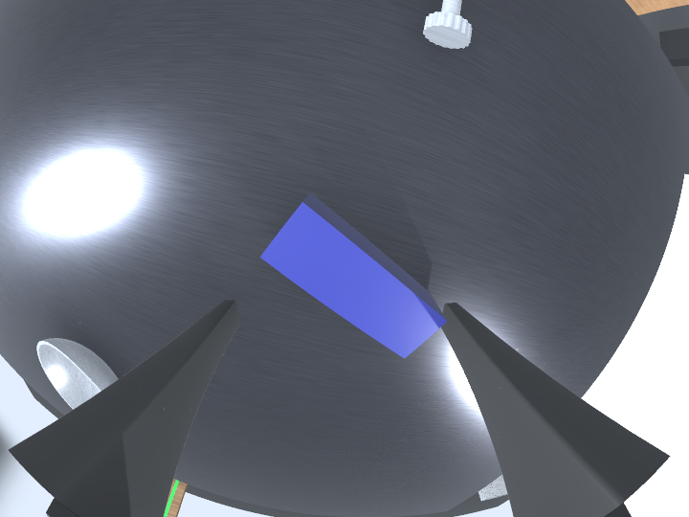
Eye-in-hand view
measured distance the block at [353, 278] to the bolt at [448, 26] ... 4.0 inches
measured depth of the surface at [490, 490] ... 50.1 inches
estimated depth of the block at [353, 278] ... 3.7 inches
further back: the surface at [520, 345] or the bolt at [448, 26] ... The surface at [520, 345]
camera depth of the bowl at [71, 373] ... 5.6 inches
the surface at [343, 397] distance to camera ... 6.0 inches
